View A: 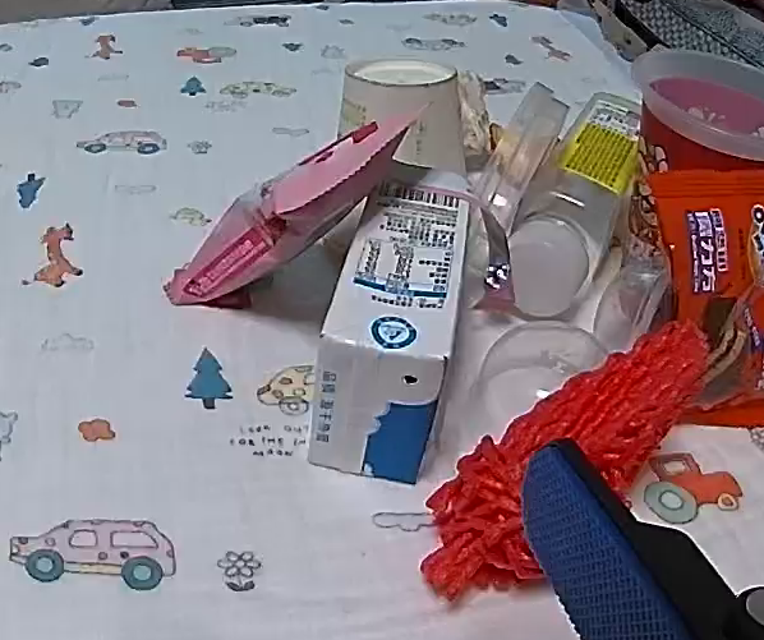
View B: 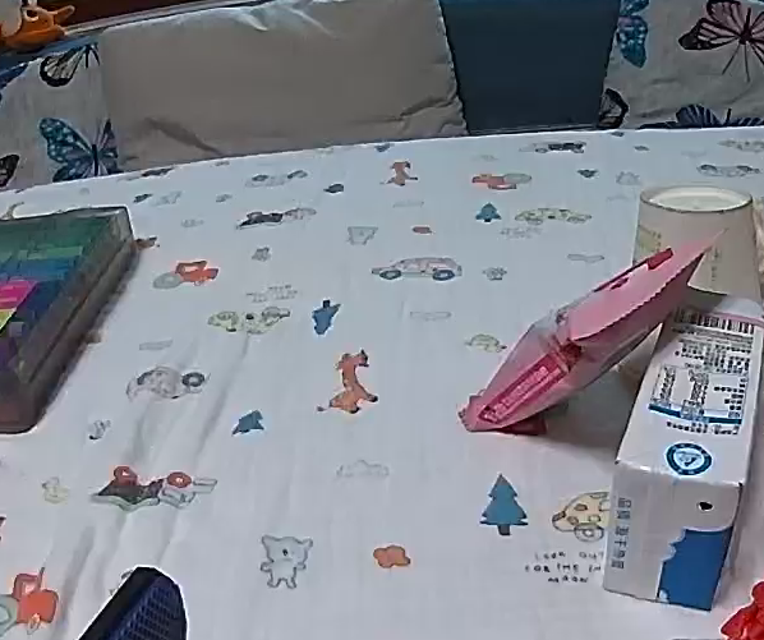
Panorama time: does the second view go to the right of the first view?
no
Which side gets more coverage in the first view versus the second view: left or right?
right
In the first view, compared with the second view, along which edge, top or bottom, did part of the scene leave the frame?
top
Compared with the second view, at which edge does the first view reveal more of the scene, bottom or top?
bottom
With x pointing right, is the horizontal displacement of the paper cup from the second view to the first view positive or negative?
negative
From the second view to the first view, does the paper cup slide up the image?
yes
